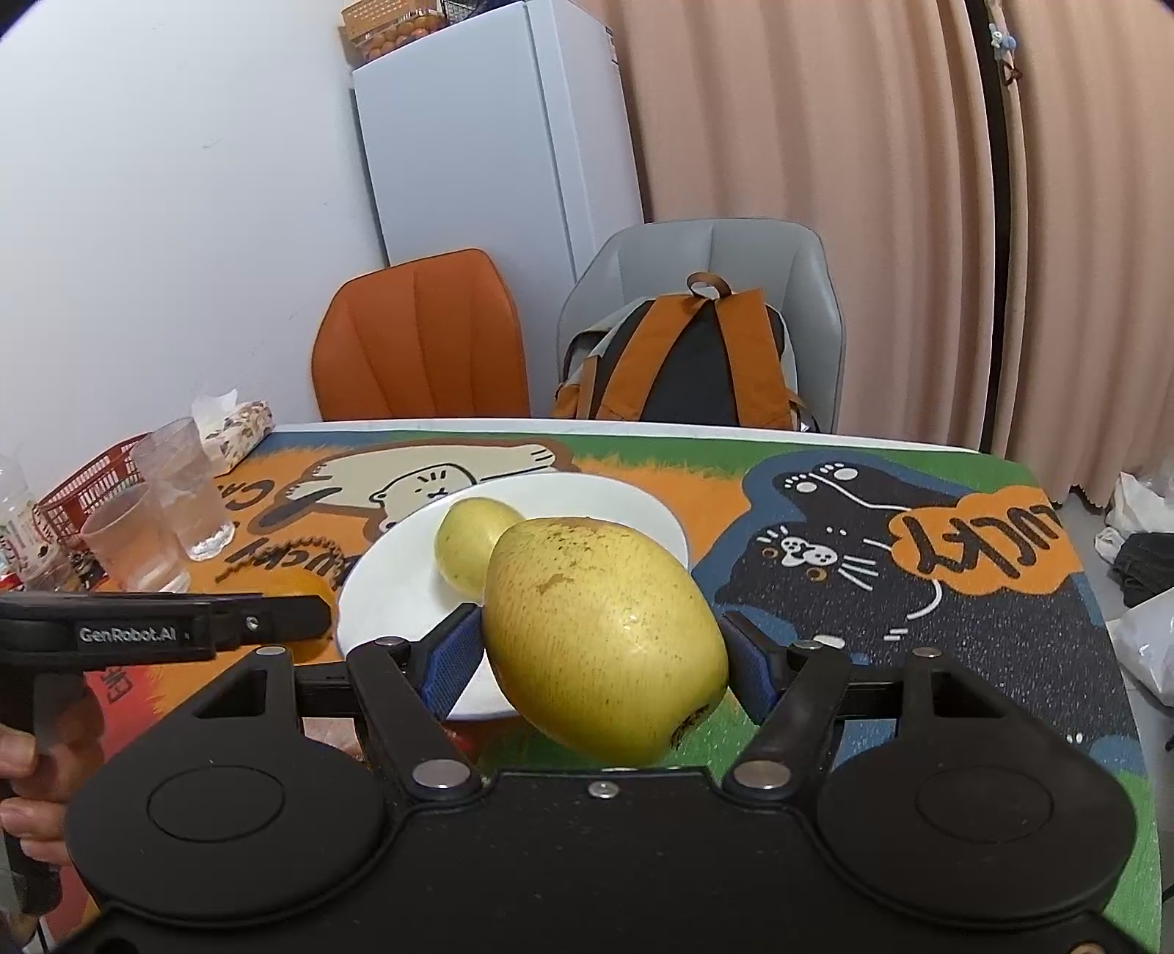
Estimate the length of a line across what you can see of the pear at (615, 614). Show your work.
Actual size ~ 5.1 cm
Endpoints: (515, 708), (676, 558)
Apparent size = sqrt((676 - 515)**2 + (708 - 558)**2) = 220 px
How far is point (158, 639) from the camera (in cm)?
11.8
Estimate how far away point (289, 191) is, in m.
0.92
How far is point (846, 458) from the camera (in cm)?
42.2
